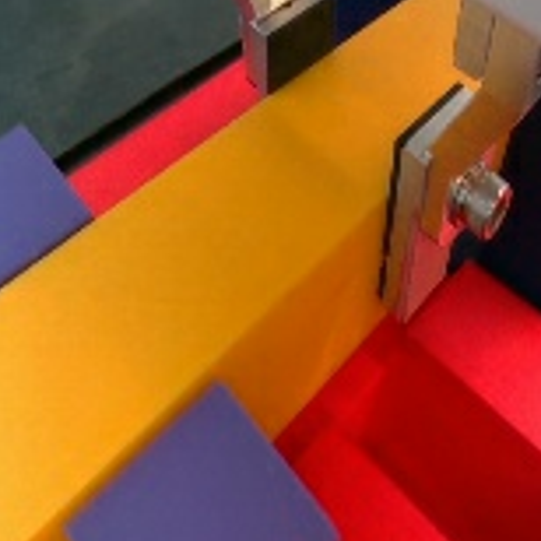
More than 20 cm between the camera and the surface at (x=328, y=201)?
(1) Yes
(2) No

(2) No

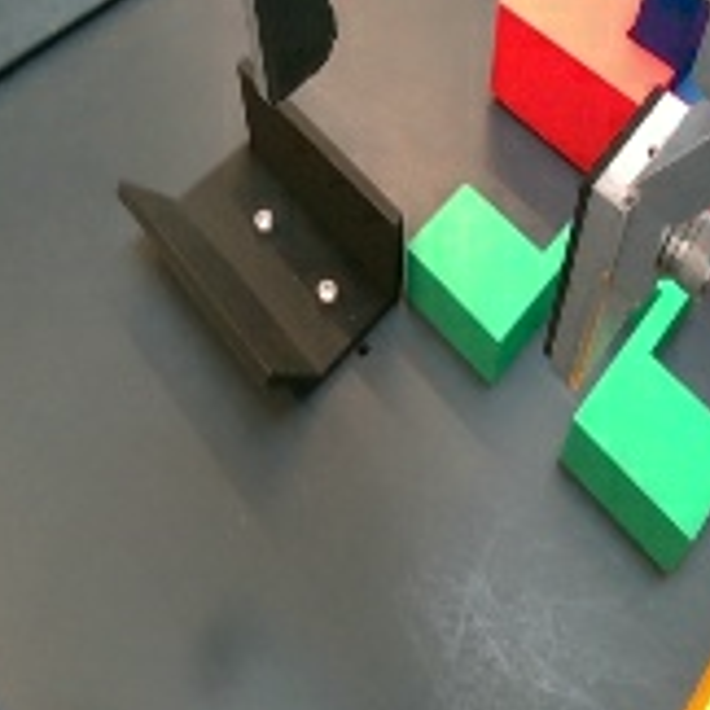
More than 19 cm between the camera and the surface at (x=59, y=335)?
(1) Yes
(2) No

(1) Yes

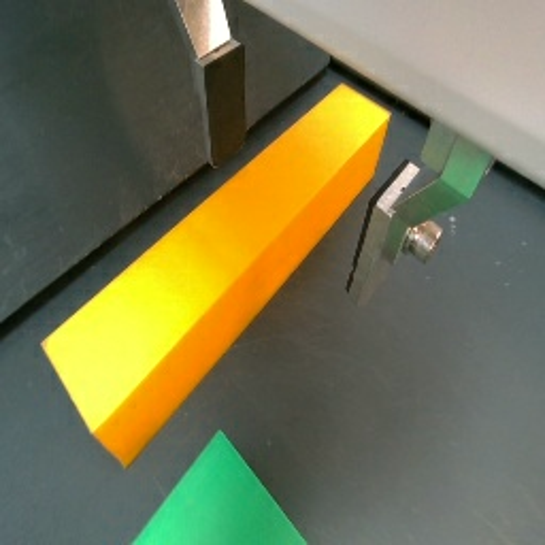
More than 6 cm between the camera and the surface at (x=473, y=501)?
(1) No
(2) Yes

(2) Yes

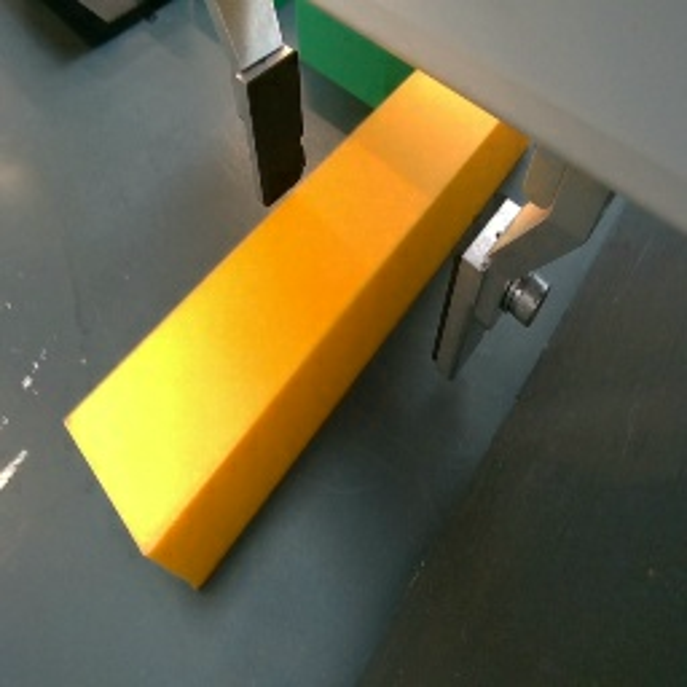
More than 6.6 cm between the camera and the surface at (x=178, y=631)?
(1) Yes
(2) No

(1) Yes

